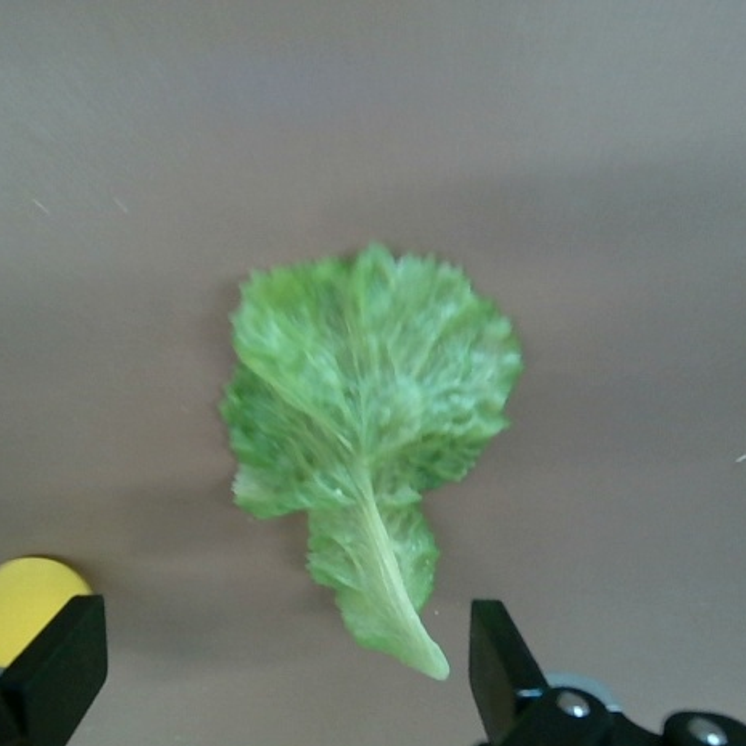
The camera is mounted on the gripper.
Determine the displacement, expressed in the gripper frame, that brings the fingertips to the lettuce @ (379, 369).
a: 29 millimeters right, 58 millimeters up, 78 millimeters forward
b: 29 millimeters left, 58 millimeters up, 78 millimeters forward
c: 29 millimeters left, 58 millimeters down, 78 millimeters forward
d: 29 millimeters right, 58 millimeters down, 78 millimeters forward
a
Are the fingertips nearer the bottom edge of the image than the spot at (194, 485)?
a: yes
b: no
a
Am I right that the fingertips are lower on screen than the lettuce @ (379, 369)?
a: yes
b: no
a
